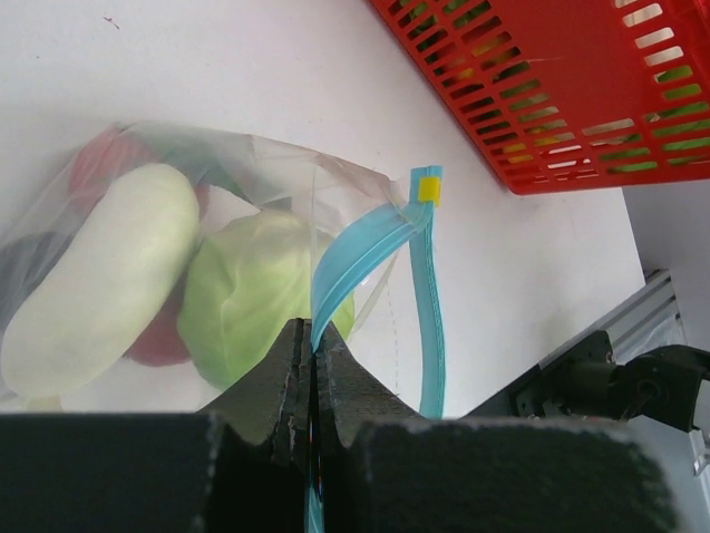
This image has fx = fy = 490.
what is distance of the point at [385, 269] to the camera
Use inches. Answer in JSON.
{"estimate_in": 17.7}
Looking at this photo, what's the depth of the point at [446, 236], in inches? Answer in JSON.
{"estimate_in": 19.8}
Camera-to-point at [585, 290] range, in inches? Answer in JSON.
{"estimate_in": 25.2}
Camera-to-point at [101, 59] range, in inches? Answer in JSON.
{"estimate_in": 12.8}
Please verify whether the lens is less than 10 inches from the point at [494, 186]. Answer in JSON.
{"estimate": false}
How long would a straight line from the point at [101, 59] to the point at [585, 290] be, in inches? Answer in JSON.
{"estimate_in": 23.4}
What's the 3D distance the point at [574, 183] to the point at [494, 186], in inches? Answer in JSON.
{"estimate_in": 3.3}
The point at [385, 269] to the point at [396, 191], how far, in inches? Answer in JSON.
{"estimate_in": 3.0}
